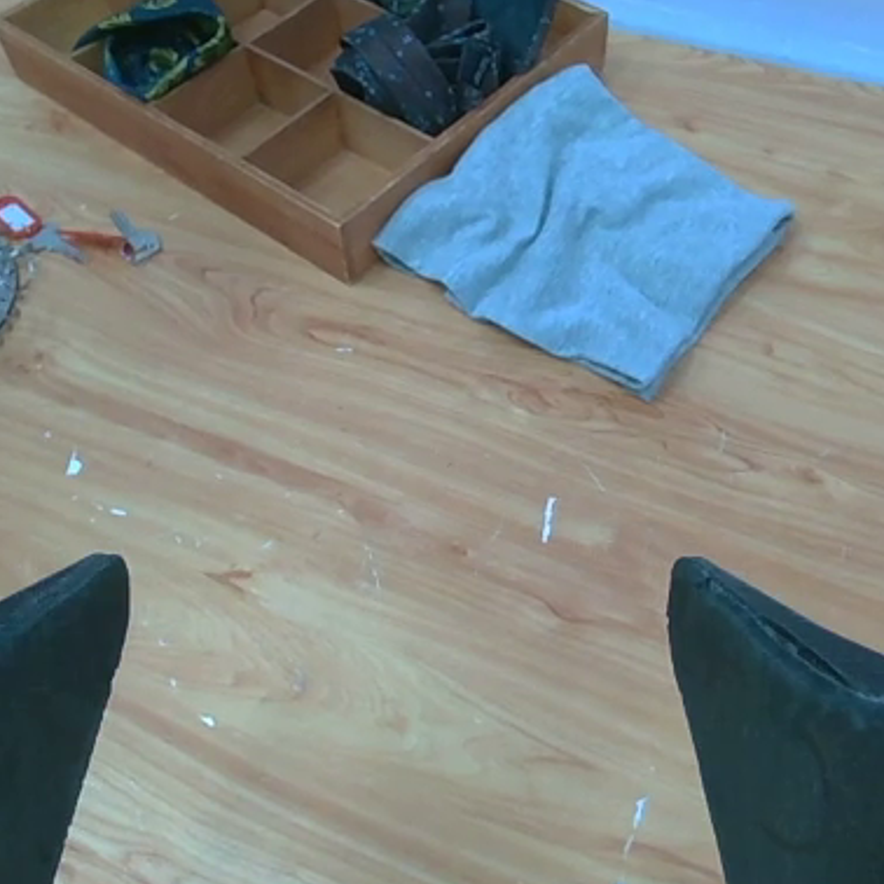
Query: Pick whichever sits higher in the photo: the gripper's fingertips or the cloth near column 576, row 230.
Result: the cloth near column 576, row 230
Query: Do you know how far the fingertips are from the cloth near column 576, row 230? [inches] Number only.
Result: 16.4
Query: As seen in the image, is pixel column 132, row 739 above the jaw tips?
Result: no
